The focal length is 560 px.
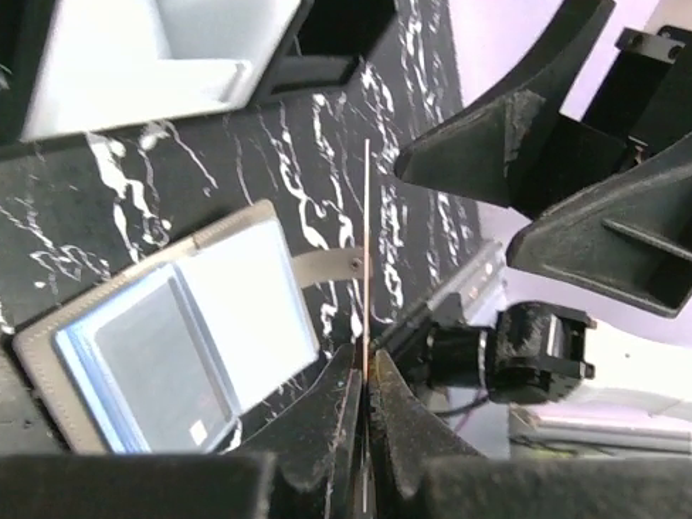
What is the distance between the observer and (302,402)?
0.101 meters

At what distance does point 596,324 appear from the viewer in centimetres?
47.2

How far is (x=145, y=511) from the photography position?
32mm

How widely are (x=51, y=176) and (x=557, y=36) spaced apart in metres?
0.224

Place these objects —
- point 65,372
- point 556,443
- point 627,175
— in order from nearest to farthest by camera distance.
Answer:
point 627,175, point 65,372, point 556,443

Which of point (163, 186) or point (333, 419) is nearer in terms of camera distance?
point (333, 419)

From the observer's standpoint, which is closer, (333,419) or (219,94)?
(333,419)

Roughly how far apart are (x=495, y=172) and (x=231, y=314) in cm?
15.3

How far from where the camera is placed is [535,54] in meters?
0.245

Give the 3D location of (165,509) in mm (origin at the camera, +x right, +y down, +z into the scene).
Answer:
(-10, 14, 32)

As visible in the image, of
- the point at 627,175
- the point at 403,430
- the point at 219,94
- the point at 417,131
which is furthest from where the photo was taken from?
the point at 417,131

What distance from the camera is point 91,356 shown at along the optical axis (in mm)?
229

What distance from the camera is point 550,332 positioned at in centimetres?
46.6

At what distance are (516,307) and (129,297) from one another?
0.351m

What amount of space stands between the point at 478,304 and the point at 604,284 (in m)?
0.511

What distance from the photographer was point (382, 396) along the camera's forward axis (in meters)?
0.104

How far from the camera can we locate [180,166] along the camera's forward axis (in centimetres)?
29.7

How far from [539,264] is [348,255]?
0.172 meters

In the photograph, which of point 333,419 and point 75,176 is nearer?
point 333,419

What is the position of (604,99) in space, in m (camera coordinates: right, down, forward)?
(0.119, -0.073, 0.253)

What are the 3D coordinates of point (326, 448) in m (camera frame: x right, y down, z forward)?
(-0.003, 0.027, 0.079)

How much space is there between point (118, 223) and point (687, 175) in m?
0.233

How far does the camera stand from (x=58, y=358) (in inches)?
8.81
